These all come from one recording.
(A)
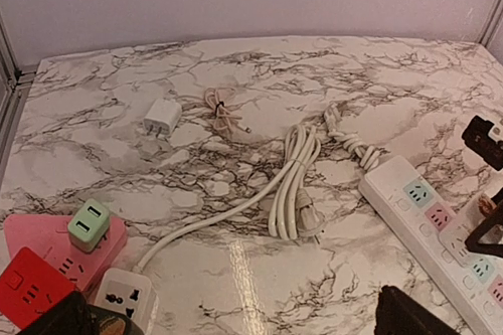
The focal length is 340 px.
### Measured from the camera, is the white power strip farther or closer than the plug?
closer

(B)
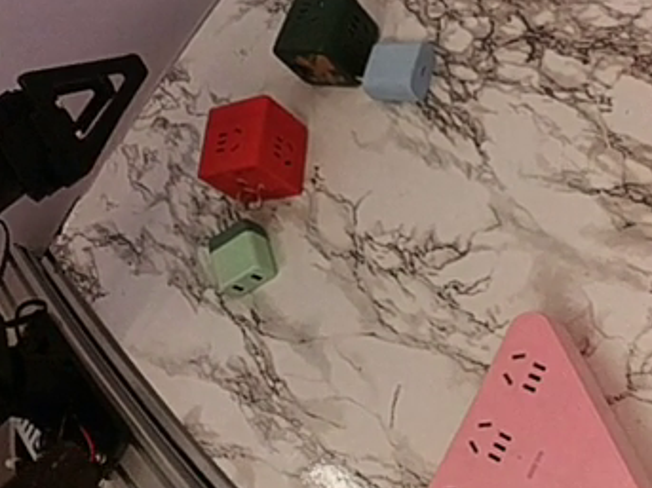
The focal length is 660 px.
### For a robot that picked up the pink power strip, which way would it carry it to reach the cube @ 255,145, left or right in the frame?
left

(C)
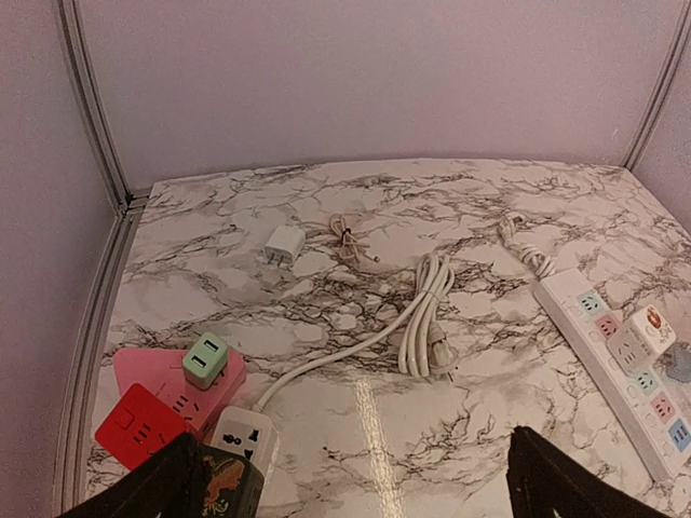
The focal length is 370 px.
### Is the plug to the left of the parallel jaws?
Yes

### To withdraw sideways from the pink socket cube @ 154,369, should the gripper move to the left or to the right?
right

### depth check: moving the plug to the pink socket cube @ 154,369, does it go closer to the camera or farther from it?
closer

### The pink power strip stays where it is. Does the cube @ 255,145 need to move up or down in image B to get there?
down

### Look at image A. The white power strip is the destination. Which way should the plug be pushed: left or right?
right

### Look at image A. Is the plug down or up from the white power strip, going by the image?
up

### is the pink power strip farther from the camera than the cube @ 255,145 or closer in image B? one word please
closer

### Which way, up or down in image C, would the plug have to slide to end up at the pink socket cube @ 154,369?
down

